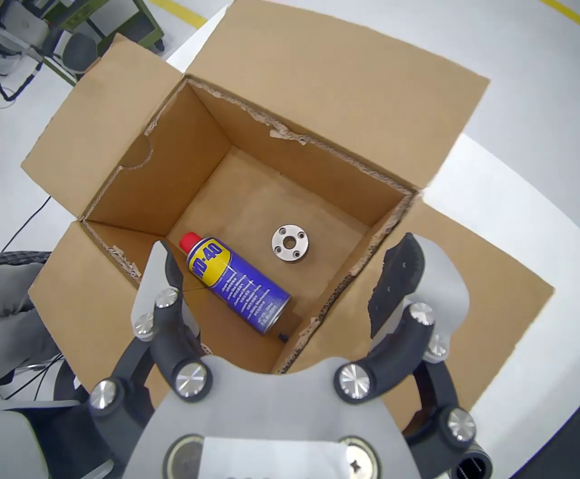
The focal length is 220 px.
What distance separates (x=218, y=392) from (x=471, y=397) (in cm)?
19.9

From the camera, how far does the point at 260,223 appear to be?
1.225ft

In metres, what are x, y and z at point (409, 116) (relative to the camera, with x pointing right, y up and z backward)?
(0.117, 0.105, -0.188)

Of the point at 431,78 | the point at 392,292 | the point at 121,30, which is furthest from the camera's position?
the point at 121,30

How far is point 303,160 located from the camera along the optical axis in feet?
0.879

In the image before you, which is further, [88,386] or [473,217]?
[473,217]

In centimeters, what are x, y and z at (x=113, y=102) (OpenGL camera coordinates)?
(-21.6, 16.9, -26.5)

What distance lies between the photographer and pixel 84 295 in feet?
0.765

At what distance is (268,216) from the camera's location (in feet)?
1.221

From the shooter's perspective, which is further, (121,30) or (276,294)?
(121,30)

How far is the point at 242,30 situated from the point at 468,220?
0.400m

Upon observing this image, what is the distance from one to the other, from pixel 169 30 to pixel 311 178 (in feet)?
6.808

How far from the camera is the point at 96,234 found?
0.846 ft

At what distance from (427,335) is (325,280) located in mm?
273

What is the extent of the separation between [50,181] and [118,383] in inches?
13.28

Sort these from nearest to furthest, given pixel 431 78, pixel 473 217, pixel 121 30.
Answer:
1. pixel 431 78
2. pixel 473 217
3. pixel 121 30

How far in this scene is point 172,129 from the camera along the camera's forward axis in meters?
0.292

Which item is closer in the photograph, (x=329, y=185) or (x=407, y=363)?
(x=407, y=363)

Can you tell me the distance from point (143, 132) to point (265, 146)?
0.157 metres

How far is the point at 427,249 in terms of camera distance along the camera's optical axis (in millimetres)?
83

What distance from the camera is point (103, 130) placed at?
264mm

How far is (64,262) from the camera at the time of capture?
0.815 feet

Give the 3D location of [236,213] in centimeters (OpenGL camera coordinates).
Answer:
(-8.1, 3.3, -38.6)
